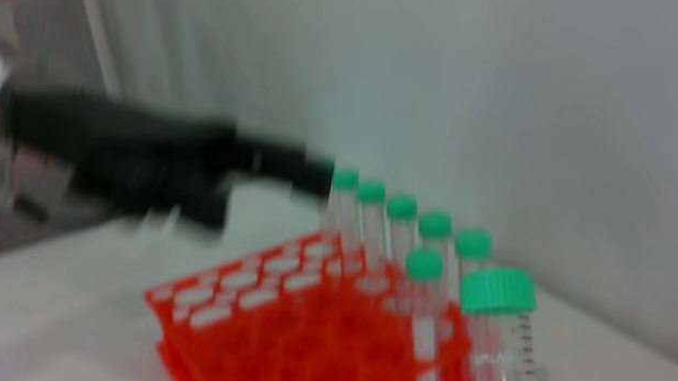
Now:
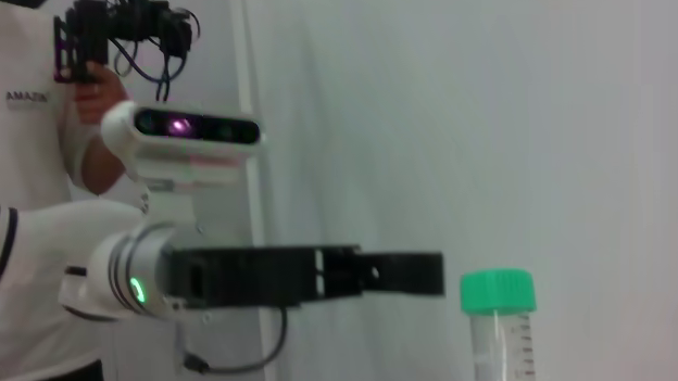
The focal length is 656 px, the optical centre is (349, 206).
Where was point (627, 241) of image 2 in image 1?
out of view
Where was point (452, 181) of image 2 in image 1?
out of view
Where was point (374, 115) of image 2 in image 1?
out of view
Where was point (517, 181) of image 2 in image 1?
out of view
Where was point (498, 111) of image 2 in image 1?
out of view
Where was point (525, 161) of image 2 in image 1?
out of view
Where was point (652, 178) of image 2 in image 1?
out of view
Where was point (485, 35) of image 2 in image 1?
out of view
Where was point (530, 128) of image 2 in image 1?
out of view
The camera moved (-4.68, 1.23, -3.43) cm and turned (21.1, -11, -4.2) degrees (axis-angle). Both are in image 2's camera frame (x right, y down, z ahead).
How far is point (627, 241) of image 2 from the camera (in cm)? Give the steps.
In image 1: out of view, so can't triangulate
Estimated depth ≈ 60.0 cm
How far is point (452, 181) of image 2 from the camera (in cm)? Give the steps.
In image 1: out of view, so can't triangulate
Estimated depth ≈ 85.1 cm
